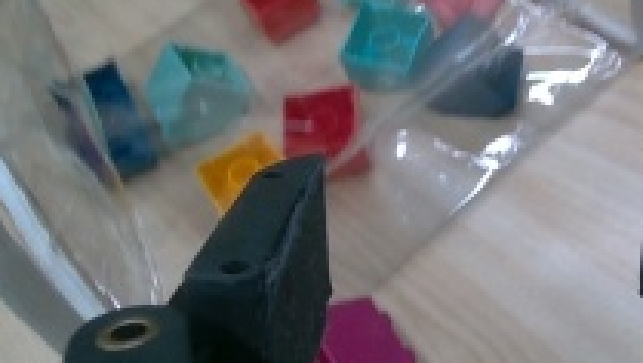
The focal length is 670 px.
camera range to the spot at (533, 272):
9 inches
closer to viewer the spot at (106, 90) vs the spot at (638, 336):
The spot at (638, 336)
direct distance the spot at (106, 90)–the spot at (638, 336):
10 inches
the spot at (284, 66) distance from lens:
13 inches
